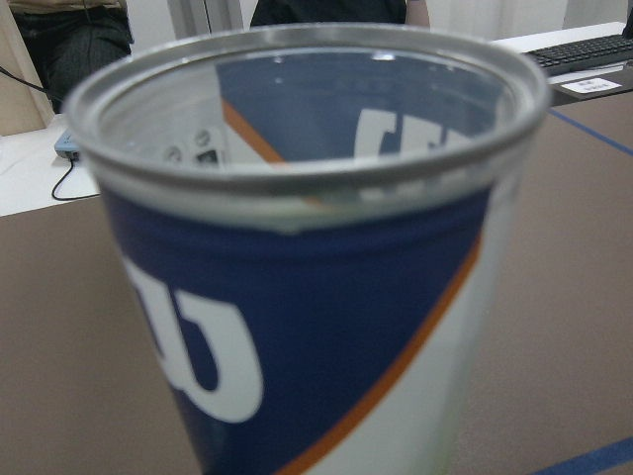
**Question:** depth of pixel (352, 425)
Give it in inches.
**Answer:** approx. 5.9 inches

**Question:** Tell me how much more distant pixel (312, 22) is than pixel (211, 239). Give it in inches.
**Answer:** approx. 50.4 inches

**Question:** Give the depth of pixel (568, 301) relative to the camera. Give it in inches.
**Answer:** approx. 12.5 inches

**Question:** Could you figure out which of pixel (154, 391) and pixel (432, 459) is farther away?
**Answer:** pixel (154, 391)

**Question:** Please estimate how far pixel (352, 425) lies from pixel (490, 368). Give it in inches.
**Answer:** approx. 6.3 inches

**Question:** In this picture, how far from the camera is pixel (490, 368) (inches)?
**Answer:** approx. 10.9 inches

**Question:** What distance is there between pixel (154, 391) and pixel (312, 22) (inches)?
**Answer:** approx. 53.3 inches

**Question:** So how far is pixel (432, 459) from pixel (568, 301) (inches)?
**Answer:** approx. 7.5 inches

